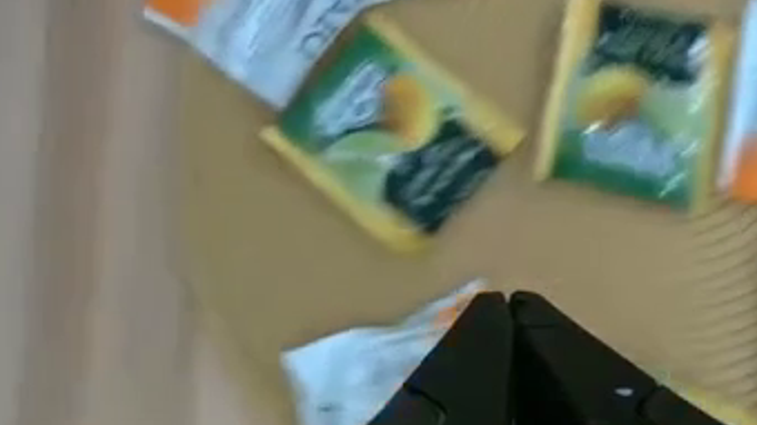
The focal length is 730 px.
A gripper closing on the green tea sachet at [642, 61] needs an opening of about 0.063m.
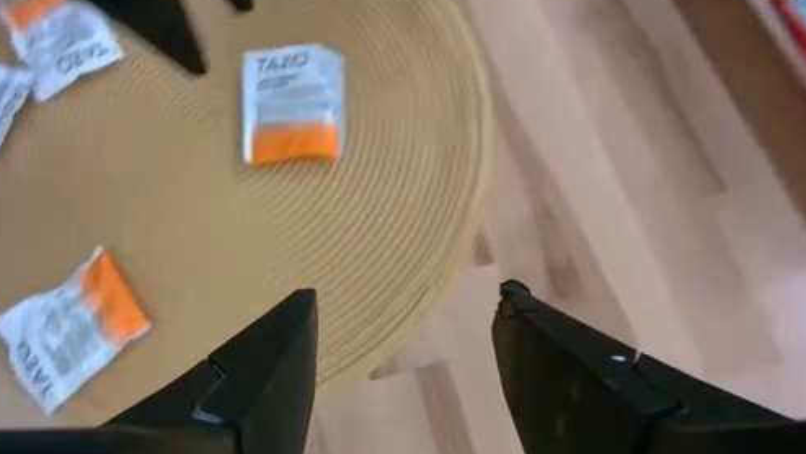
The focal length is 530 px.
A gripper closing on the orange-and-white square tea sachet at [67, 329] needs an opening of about 0.078m.
